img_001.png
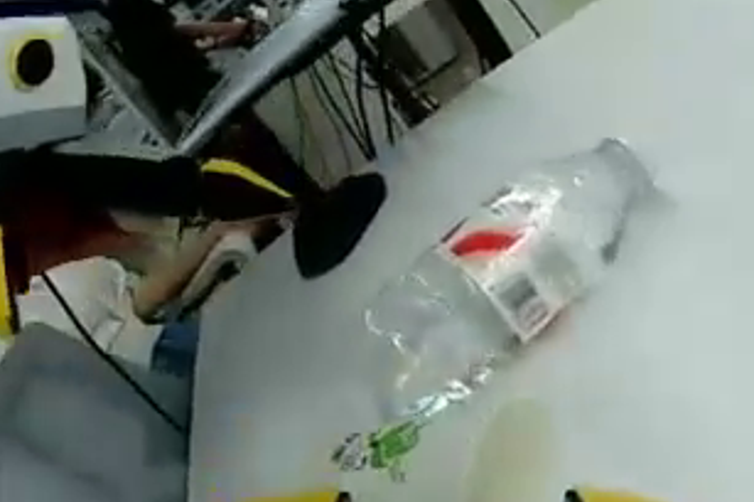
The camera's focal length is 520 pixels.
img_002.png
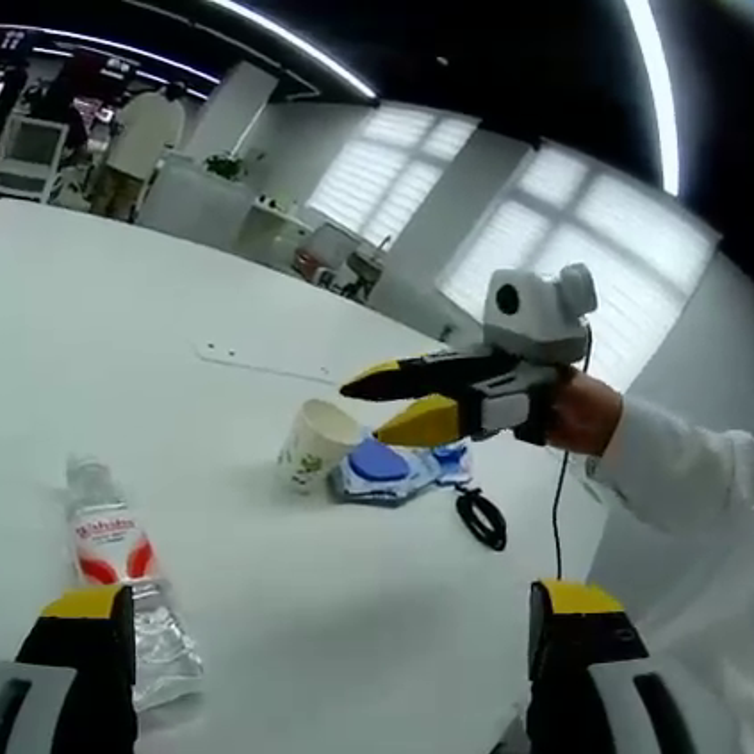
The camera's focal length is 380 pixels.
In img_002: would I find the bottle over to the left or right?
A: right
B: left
B
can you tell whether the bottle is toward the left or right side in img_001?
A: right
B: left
A
